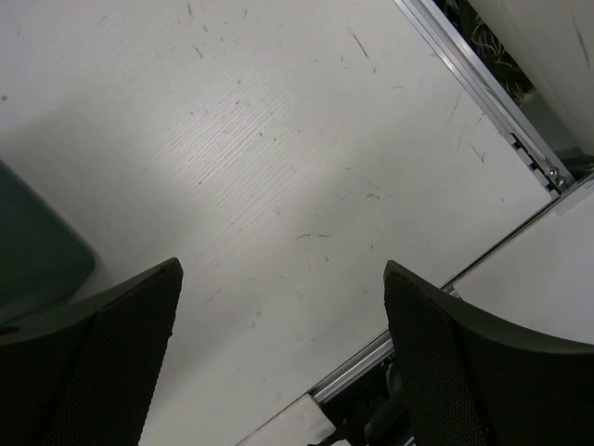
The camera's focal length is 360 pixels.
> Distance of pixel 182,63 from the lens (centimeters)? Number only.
39.1
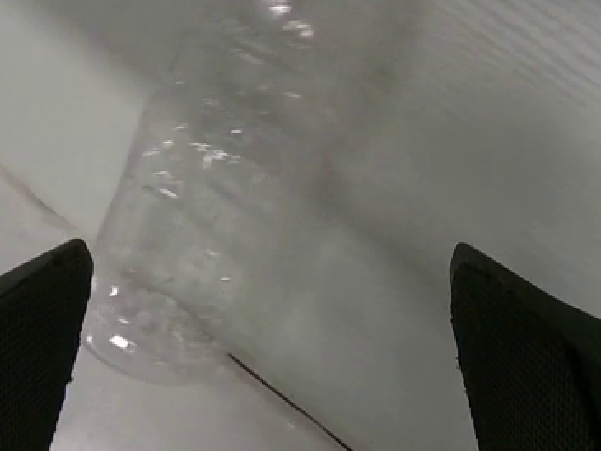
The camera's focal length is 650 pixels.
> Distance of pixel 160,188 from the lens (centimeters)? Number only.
26.7
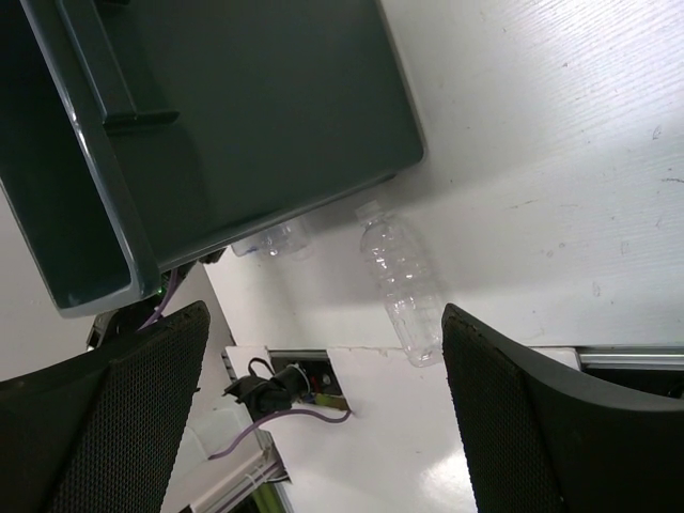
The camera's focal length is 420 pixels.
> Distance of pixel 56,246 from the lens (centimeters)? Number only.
45.4
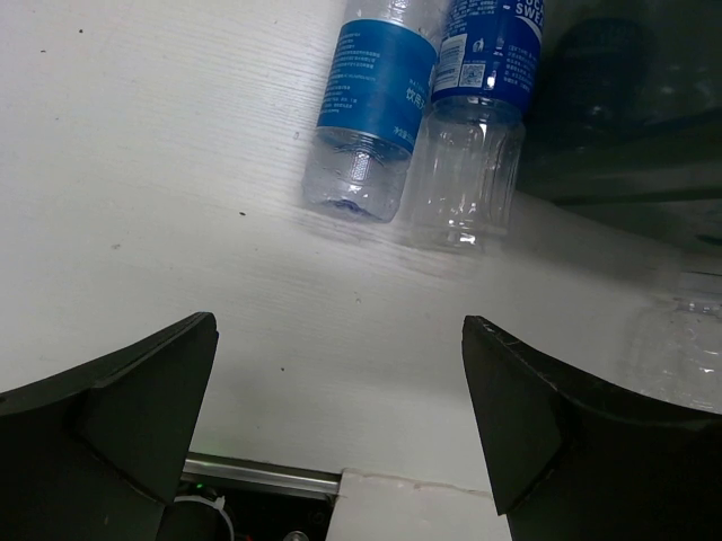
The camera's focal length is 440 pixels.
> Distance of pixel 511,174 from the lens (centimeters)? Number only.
27.9
